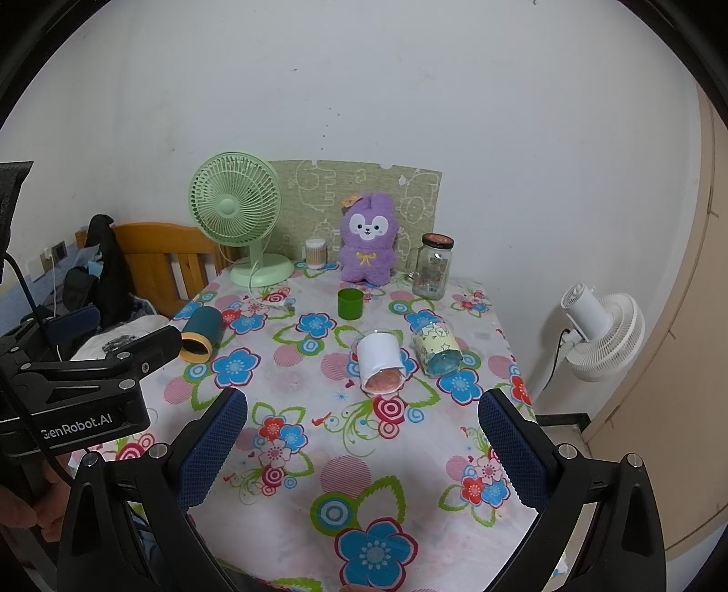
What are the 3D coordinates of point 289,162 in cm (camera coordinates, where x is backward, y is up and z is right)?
(-64.5, 38.7, -19.0)

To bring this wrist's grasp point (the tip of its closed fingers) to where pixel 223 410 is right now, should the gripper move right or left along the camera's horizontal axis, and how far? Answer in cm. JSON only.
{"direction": "left", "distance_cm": 5.3}

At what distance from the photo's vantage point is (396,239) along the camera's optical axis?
28.75 inches

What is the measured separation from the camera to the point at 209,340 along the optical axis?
0.423m

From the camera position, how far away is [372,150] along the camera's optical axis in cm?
61.1

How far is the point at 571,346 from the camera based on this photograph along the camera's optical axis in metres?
0.646

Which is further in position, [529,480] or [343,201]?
[343,201]

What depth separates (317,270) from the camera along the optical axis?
29.13 inches

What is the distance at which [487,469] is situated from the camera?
0.967 feet

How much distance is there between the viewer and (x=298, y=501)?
0.257 m

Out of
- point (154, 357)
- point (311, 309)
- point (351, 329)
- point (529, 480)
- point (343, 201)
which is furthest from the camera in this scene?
point (343, 201)

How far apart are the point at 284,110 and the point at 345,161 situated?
220 mm

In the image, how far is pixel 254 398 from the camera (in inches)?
14.86

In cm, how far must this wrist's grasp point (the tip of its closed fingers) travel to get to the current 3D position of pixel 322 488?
22.7

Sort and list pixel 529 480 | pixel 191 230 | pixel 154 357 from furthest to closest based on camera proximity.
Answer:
pixel 191 230, pixel 154 357, pixel 529 480

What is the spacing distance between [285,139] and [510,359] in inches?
28.89

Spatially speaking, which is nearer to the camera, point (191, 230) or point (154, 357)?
point (154, 357)

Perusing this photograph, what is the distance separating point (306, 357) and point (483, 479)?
0.332m

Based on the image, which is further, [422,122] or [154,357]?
[422,122]

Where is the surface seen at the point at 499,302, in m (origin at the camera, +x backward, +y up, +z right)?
(-0.787, 0.026, 0.421)

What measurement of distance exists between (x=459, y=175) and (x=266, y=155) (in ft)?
1.658

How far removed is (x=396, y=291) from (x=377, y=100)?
1.581ft

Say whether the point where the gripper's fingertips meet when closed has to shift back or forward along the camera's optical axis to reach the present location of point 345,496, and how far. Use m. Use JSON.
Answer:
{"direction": "forward", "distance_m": 0.138}

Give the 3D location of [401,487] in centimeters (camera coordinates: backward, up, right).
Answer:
(-28.0, -20.8, 4.7)

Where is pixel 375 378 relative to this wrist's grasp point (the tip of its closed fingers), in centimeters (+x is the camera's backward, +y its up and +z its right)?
(-29.3, -6.7, 2.0)

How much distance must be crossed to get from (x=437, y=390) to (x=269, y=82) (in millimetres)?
809

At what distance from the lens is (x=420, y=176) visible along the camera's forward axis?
0.633 m
